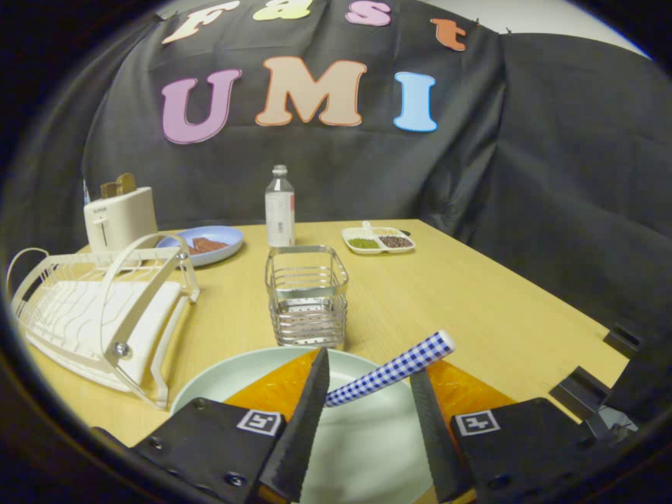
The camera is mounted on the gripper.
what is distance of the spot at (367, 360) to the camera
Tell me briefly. 21.2 centimetres, roughly.
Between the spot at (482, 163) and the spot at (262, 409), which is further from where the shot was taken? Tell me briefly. That's the spot at (482, 163).
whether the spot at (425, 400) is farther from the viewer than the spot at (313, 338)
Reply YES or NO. NO.
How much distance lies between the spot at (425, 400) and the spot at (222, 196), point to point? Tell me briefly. It's about 87.6 centimetres.
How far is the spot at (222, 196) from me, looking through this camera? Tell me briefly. Maybe 78.9 centimetres.
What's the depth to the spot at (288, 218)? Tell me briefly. 51.1 centimetres from the camera.
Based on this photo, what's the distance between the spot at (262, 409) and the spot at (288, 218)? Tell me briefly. Around 46.1 centimetres, point to point.
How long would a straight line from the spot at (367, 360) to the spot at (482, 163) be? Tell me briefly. About 101.6 centimetres apart.
